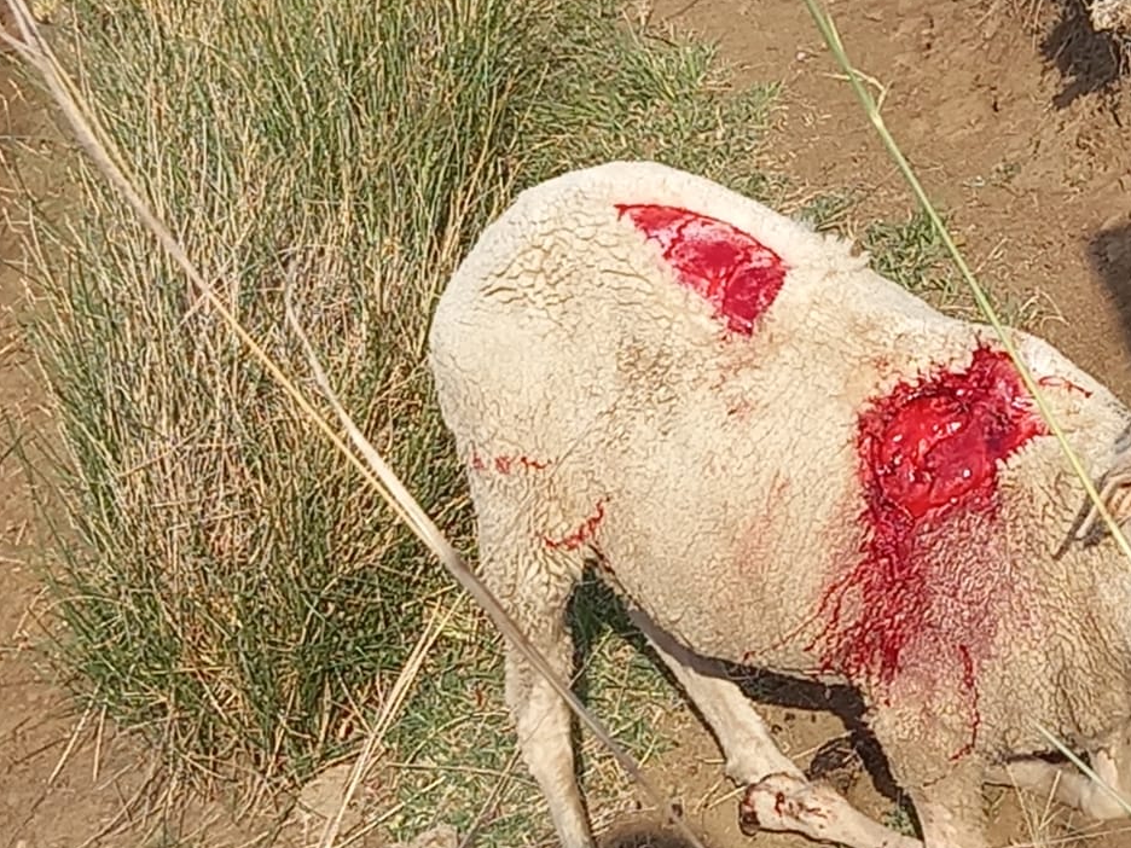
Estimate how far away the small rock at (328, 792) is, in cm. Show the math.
Endpoints: (327, 768), (326, 820)
True size ≈ 13.3 cm
Size in the image = √((327 - 326)² + (820 - 768)²) = 52 px
Focal length ≈ 1810 px
Distance from the camera = focal length · true size / size in the image = 1810 · 13.3 / 52 = 462.9 cm
